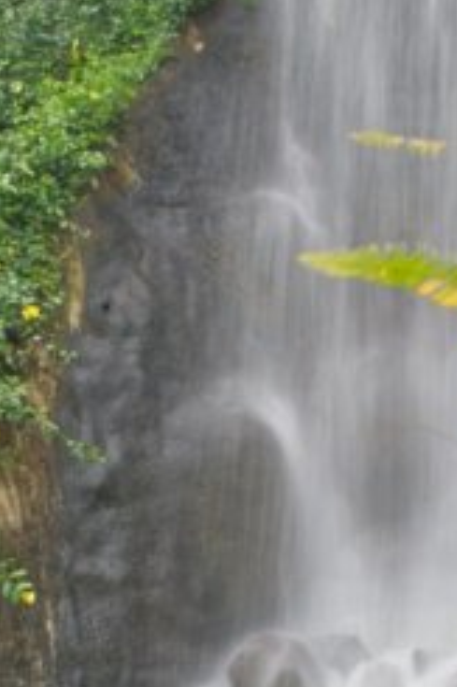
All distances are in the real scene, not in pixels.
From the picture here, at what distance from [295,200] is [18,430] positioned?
7.89 feet

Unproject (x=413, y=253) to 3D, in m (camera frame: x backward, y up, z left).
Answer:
(-3.05, 0.15, -0.32)

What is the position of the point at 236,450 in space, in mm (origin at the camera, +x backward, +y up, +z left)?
(-7923, -481, -38)

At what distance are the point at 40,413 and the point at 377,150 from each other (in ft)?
8.85

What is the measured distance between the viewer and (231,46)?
9.38 metres

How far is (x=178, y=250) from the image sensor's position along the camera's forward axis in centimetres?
842

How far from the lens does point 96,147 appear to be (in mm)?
8428

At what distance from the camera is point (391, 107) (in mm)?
9039

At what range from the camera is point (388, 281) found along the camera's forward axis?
10.0 feet

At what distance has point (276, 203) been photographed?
345 inches

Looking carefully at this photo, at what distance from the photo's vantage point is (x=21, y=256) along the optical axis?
7.55 meters

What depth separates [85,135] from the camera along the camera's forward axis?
8298 millimetres

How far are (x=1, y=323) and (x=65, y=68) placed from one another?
2776 millimetres

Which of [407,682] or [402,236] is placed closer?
[407,682]

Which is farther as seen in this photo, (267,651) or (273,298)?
(273,298)

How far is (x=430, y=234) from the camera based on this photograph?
27.8 feet

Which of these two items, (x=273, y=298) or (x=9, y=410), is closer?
(x=9, y=410)

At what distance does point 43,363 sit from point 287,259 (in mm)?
1699

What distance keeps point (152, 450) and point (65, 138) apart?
1535 millimetres

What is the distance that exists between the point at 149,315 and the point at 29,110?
134cm

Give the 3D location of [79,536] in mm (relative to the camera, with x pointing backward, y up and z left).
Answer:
(-7155, -790, 607)
